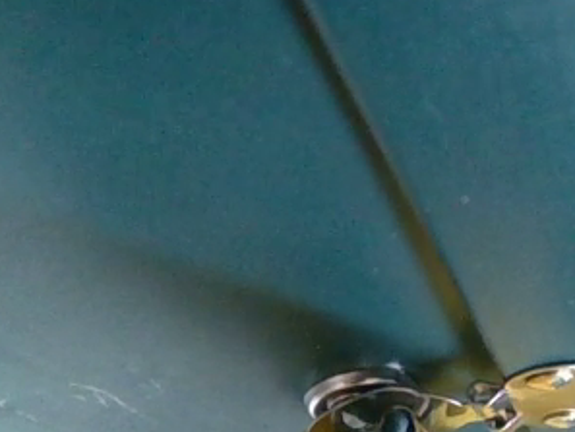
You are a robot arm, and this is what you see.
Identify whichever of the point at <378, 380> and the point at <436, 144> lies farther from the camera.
point at <378, 380>

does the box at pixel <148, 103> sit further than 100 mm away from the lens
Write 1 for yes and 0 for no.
0

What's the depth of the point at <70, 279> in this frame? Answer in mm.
63

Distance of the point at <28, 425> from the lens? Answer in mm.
100

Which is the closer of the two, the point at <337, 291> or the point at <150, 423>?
point at <337, 291>

